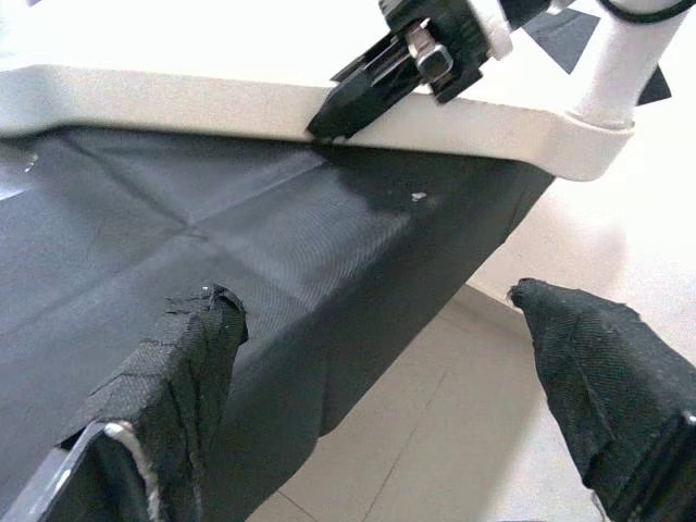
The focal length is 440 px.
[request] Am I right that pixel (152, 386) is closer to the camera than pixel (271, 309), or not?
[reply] Yes
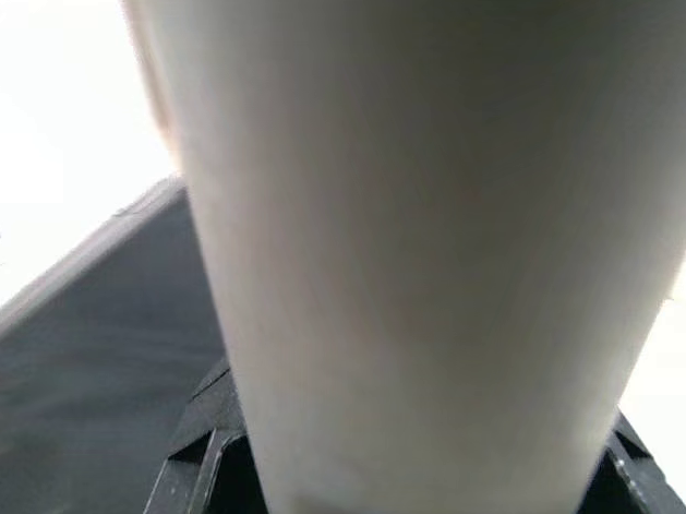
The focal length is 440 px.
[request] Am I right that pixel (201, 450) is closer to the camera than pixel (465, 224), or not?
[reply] No
